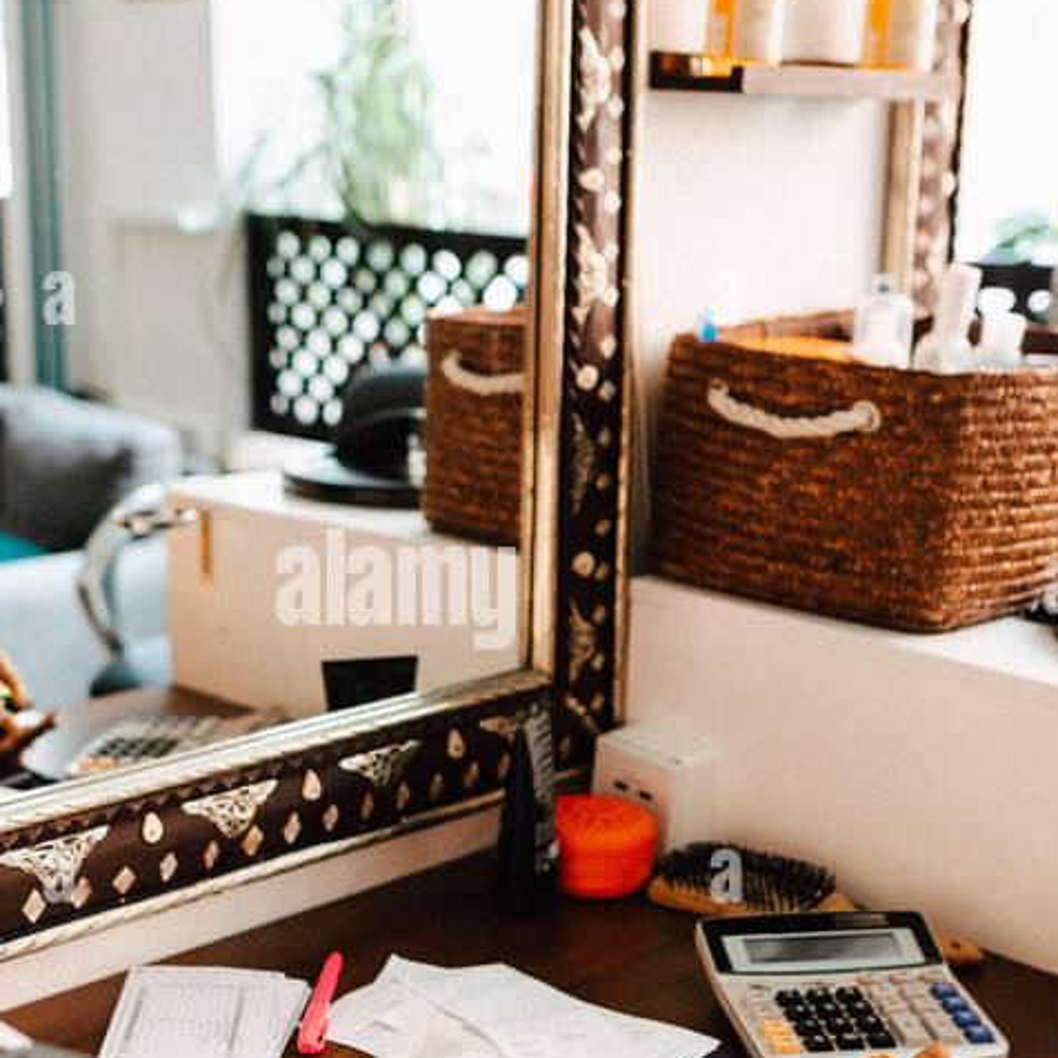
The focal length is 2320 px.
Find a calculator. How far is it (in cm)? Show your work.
Pixel: (845, 994)
Edge pixels: (696, 956), (1005, 1043)
Size in the image = √((1005 − 696)² + (1043 − 956)²) = 321 px
Physical size ≈ 16.0 cm
Distance = focal length × physical size / size in the image = 2320 × 16.0 / 321 = 115.6 cm
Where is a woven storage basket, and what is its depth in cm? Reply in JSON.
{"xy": [894, 476], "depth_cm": 128.7}
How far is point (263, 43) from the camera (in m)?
1.22
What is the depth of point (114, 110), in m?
1.16
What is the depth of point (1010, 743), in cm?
124.6
